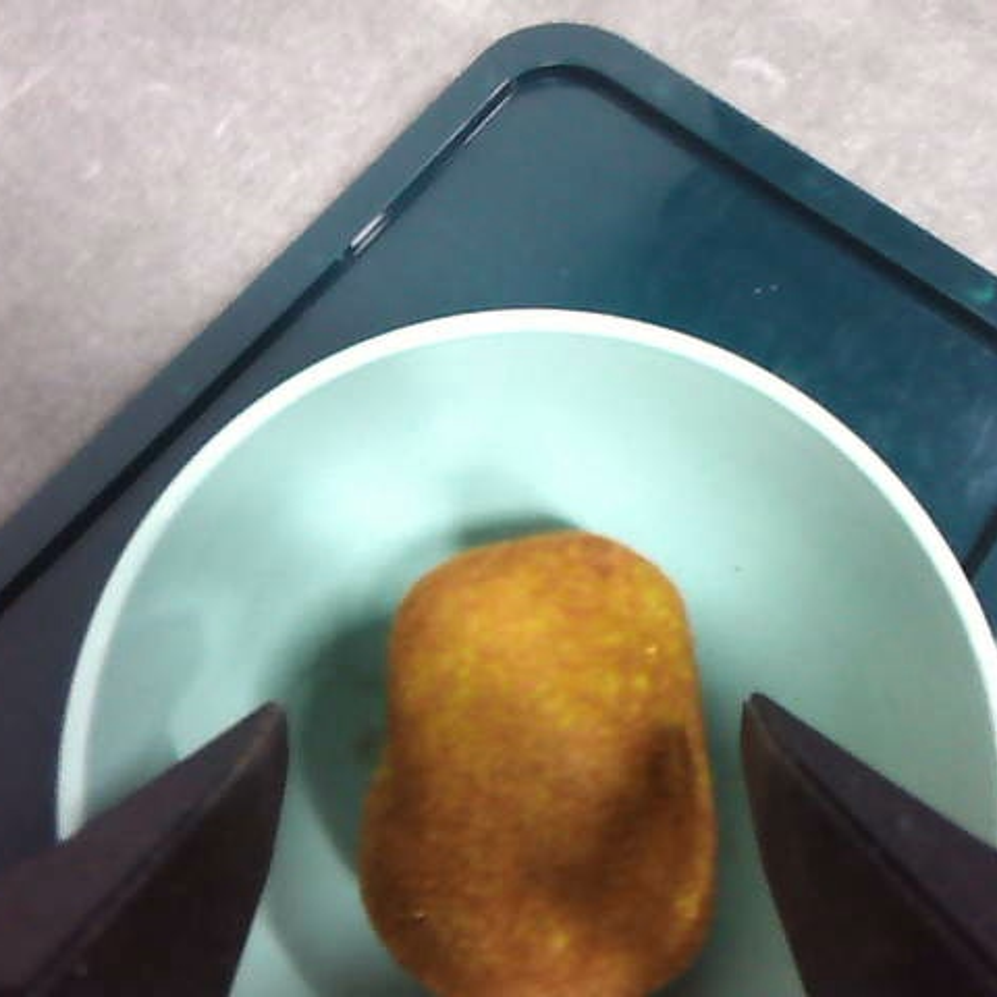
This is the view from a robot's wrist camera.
Work out how much the end effector should move sideways and vertically to point at the golden fruit. I need it in millimeters.
right: 2 mm, then down: 9 mm

Give the depth of the golden fruit relative to the camera. I need it in millimeters.
131 mm

